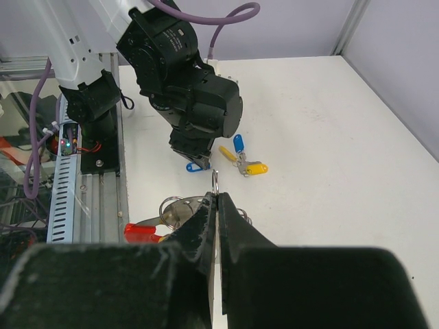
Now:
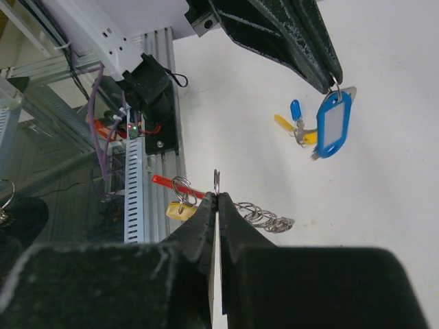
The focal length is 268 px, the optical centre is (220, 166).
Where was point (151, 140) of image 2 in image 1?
[88, 158]
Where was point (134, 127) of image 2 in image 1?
[68, 144]
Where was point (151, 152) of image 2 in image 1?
[87, 171]
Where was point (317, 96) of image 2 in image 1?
[256, 134]
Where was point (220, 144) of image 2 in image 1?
[166, 169]
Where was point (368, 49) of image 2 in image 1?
[295, 102]
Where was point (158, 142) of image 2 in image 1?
[98, 161]
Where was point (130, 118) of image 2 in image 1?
[63, 134]
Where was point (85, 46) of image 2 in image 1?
[15, 52]
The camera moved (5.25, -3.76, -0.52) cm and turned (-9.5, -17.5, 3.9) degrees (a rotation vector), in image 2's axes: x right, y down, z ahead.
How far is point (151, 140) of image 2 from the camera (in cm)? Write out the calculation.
Match in image 1: (88, 158)
Lens distortion: small
Without the rotation = (88, 158) rotated by (9.5, 17.5, -3.9) degrees = (176, 121)
Parallax in x = 176 - 151 = 25 px
Pixels from centre = 176 - 220 = -44 px
Depth = (focal length · move right - pixels from centre · move ahead) / parallax = (268 · 5.25 - (-44) · (-0.52)) / 25 = (1407 - 22.88) / 25 = 1384.12 / 25 = 55.4 cm
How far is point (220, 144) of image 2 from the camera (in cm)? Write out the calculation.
Match in image 1: (166, 169)
Lens distortion: small
Without the rotation = (166, 169) rotated by (9.5, 17.5, -3.9) degrees = (247, 125)
Parallax in x = 247 - 220 = 27 px
Pixels from centre = 247 - 220 = 27 px
Depth = (focal length · move right - pixels from centre · move ahead) / parallax = (268 · 5.25 - 27 · (-0.52)) / 27 = (1407 - (-14.04)) / 27 = 1421.04 / 27 = 52.6 cm
